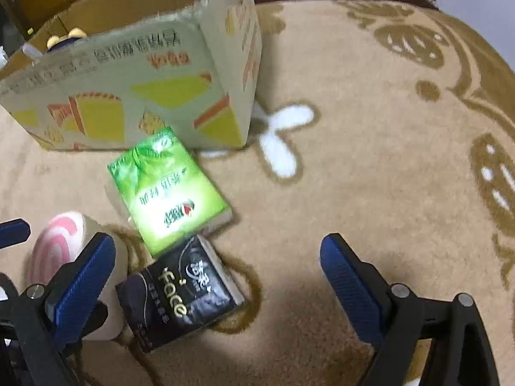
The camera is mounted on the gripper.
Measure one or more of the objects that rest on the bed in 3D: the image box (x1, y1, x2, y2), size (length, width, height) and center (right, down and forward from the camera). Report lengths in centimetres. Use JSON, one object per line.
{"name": "green tissue pack", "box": [108, 127, 232, 258], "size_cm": [7.0, 5.1, 3.9], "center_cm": [-5.4, 0.3, 16.2]}

